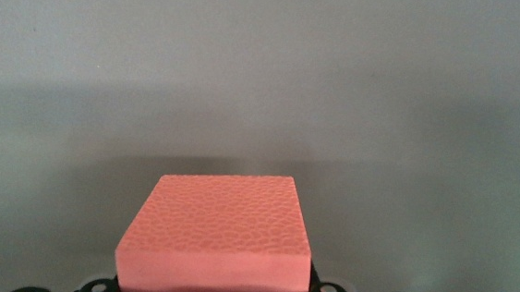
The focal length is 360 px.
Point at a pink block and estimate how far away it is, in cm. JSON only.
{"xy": [213, 259], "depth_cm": 10.8}
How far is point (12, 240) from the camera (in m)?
0.255
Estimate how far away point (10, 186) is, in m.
0.242
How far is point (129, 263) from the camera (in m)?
0.110
